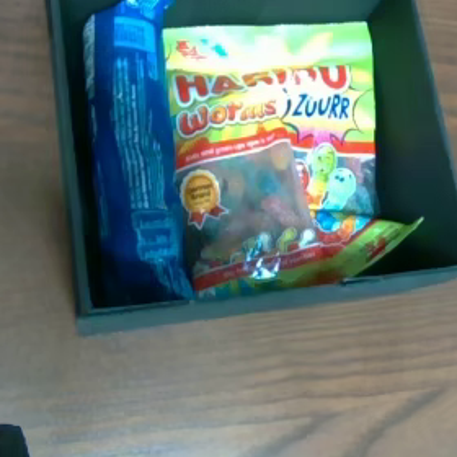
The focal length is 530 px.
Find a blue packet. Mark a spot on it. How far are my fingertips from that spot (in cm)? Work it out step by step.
Where the fingertips would meet: pixel (252, 455), depth ~ 9.5 cm
Blue packet: pixel (133, 146), depth ~ 26.8 cm
Forward = object depth - fingertip depth = 26.8 - 9.5 = 17.3 cm
Right of the fingertips ~ -6.2 cm
Down from the fingertips ~ -9.6 cm
Straight-line distance = sqrt(forward**2 + right**2 + down**2) = sqrt(17.3**2 + (-6.2)**2 + (-9.6)**2) = 20.7 cm
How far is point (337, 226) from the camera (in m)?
0.316
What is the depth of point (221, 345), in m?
0.307
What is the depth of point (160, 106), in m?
0.283
